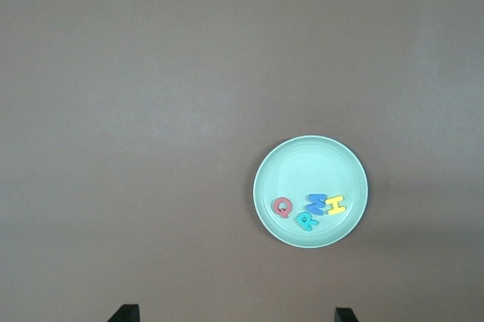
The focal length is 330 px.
the mint green plate width estimate (centimeters): 19.8
camera-to-mint green plate distance (centimeters): 59.1
